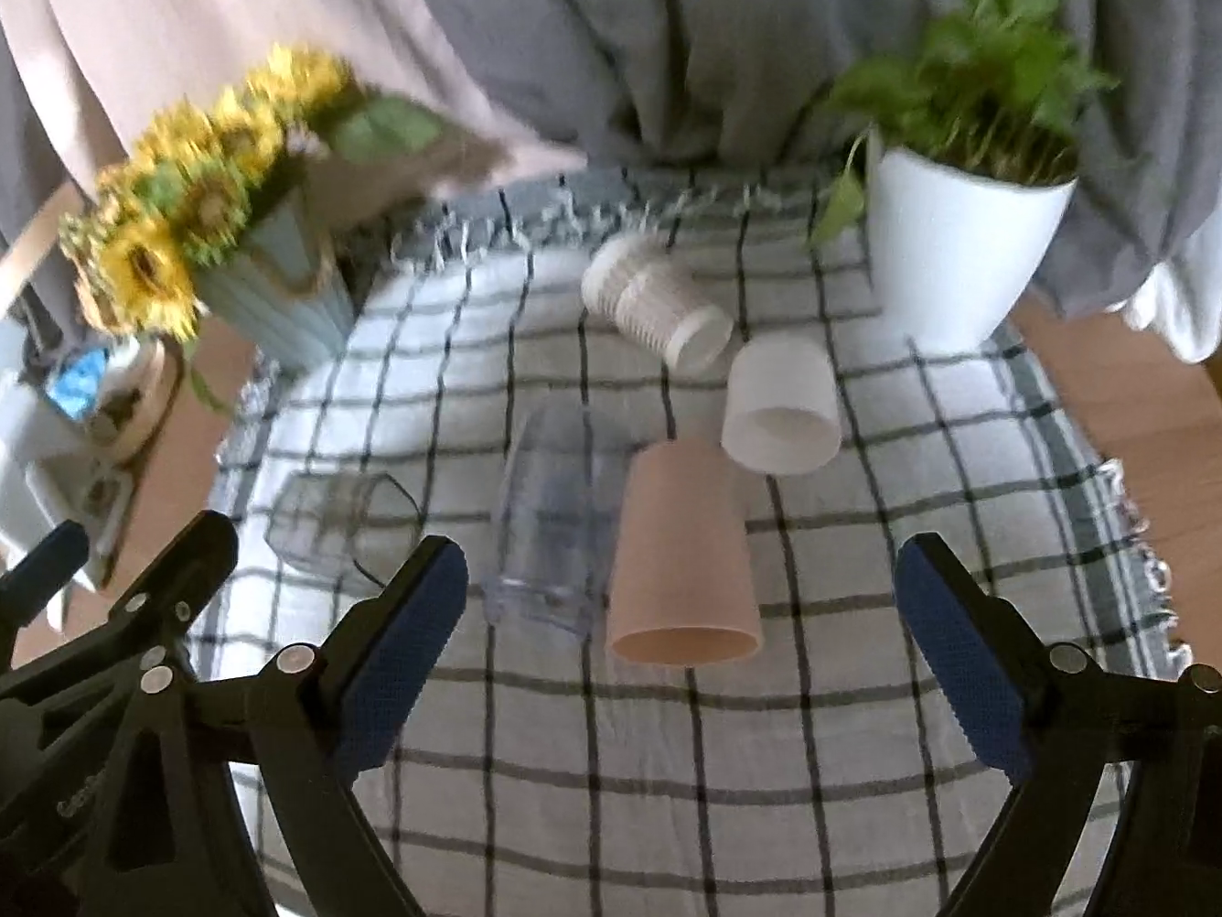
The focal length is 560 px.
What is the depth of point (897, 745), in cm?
23.0
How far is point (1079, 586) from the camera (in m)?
0.260
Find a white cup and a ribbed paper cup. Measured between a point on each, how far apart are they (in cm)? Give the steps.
White cup: pixel (779, 405), depth ≈ 29.2 cm
Ribbed paper cup: pixel (650, 301), depth ≈ 36.7 cm
Difference in the image plane ≈ 9.7 cm
Depth difference = 36.7 - 29.2 = 7.5 cm
Distance = √(difference in the image plane² + depth difference²) = √(9.7² + 7.5²) = 12.3 cm
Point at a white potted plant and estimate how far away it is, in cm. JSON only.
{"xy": [959, 248], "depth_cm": 29.8}
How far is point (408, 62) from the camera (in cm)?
39.3
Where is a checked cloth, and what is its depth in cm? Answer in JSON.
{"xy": [671, 779], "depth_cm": 23.6}
